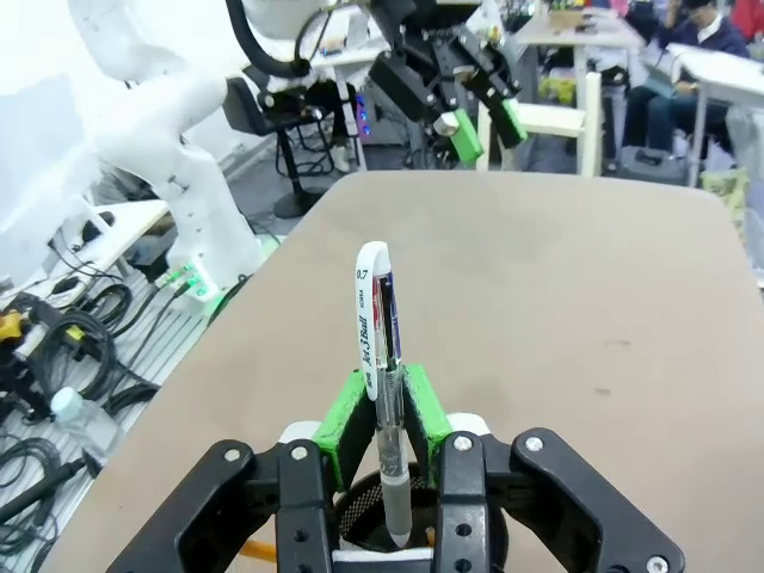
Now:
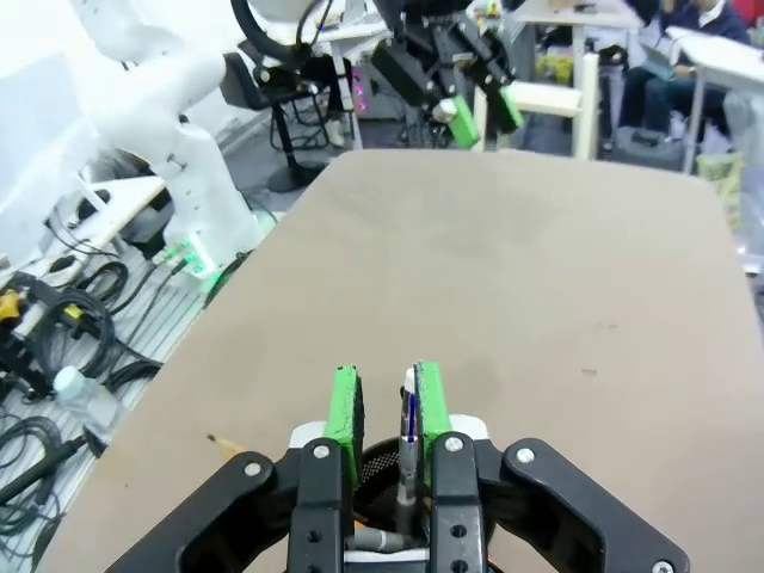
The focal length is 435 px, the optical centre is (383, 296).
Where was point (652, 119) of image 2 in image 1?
[655, 138]
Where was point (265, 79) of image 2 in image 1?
[270, 104]
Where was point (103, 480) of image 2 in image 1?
[98, 499]
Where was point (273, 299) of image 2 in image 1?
[274, 321]
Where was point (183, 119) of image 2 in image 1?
[184, 141]
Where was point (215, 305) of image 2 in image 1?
[215, 327]
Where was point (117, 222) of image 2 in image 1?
[121, 245]
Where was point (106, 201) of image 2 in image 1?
[110, 223]
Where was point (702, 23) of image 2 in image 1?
[701, 38]
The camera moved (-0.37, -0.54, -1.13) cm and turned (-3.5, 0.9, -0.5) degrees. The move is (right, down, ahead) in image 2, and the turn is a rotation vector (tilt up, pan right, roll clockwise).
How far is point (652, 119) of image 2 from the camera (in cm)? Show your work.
In image 1: (655, 138)
Lens distortion: too large to triangulate
Depth by eye ~ 202.2 cm
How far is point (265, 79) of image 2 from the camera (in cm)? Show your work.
In image 1: (270, 104)
Lens distortion: too large to triangulate
Depth by eye ~ 200.4 cm
